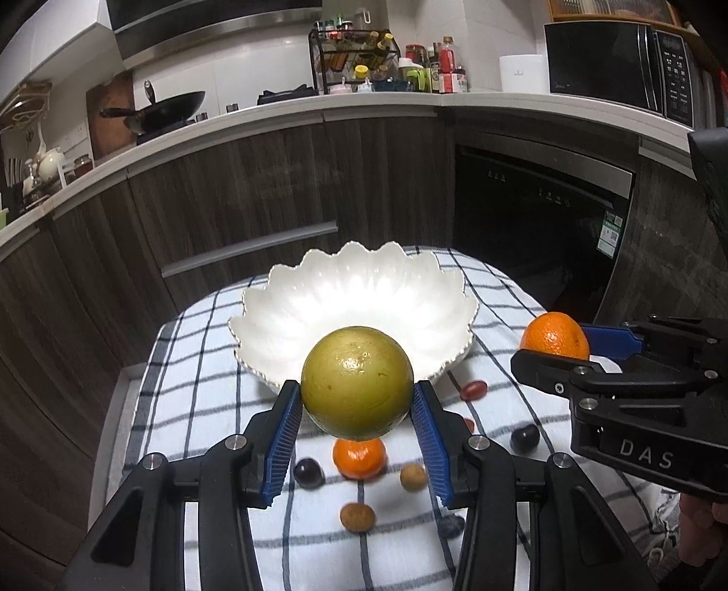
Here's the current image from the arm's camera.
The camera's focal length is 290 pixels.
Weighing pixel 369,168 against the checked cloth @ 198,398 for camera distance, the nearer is the checked cloth @ 198,398.
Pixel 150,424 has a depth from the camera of 25.5 centimetres.
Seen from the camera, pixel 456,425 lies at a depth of 8.5 centimetres.
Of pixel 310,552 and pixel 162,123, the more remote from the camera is pixel 162,123.
